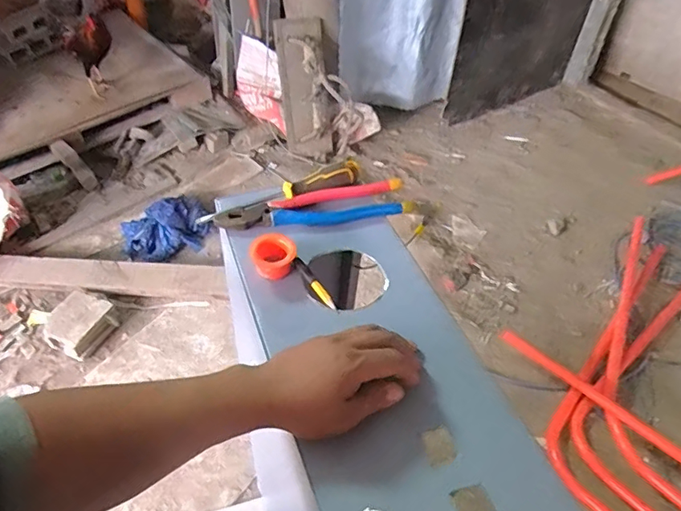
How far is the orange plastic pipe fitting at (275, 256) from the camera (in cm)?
58.2
